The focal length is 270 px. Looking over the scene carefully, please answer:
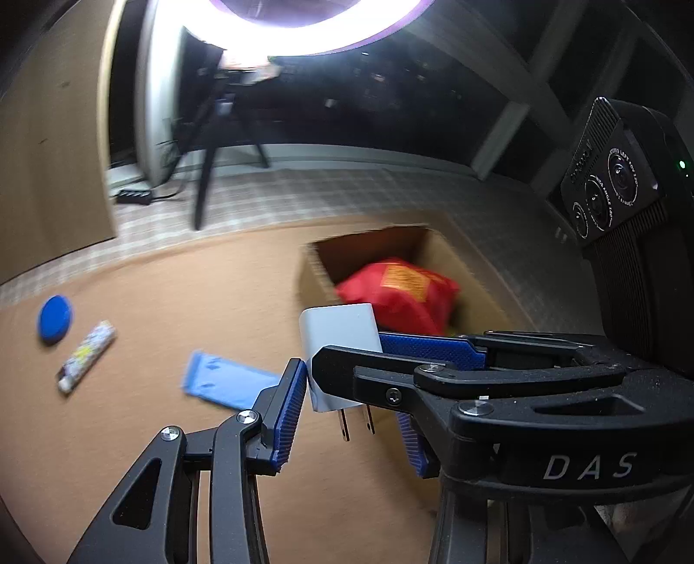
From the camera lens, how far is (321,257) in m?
0.241

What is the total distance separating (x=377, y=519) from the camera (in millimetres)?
157

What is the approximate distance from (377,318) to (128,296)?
24.4 centimetres

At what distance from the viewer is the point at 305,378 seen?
0.115m

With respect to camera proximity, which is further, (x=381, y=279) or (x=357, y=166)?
(x=357, y=166)

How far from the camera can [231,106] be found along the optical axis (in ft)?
0.761

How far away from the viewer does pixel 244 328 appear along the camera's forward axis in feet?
0.739

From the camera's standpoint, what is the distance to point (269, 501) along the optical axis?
146 millimetres

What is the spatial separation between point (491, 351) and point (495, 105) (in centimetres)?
83.2

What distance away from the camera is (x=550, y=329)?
39.3cm

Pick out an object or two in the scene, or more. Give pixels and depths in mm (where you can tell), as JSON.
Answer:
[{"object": "blue round lid", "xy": [55, 319]}, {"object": "light blue flat pack", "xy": [226, 380], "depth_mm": 189}, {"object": "patterned tube", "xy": [87, 355]}, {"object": "white plug adapter", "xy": [341, 342]}, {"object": "tripod", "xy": [208, 152], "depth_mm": 245}, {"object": "cardboard box", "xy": [321, 264]}]

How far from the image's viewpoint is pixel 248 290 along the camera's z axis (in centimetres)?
25.0

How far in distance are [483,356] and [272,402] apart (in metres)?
0.093

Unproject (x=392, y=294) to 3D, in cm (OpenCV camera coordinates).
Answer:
(3.6, 0.0, 21.5)

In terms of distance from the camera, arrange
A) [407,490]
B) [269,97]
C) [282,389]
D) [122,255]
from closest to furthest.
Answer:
[282,389] → [407,490] → [122,255] → [269,97]

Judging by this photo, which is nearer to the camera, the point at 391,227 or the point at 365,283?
the point at 365,283

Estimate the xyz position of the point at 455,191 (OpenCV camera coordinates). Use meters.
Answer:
(0.270, -0.259, 0.598)

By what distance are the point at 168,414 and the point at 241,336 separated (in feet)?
0.315
